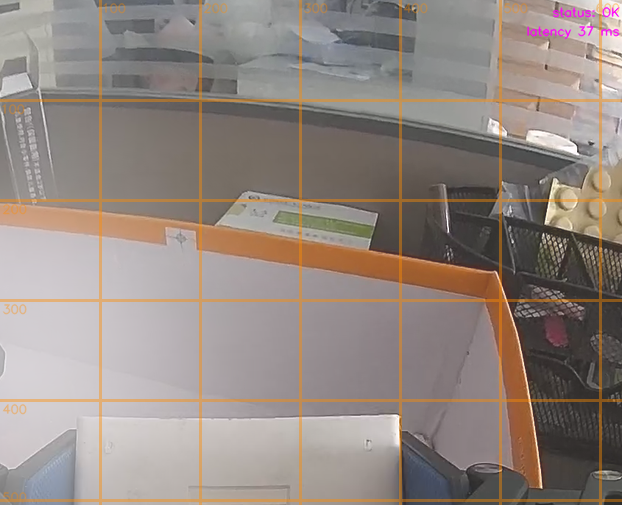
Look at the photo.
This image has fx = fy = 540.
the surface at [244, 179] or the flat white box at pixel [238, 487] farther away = surface at [244, 179]
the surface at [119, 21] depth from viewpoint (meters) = 0.335
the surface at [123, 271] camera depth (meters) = 0.254
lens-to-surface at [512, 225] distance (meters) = 0.288
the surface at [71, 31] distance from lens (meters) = 0.343
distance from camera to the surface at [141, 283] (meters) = 0.256
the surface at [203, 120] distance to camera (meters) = 0.349
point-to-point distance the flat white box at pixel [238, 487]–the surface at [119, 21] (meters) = 0.326
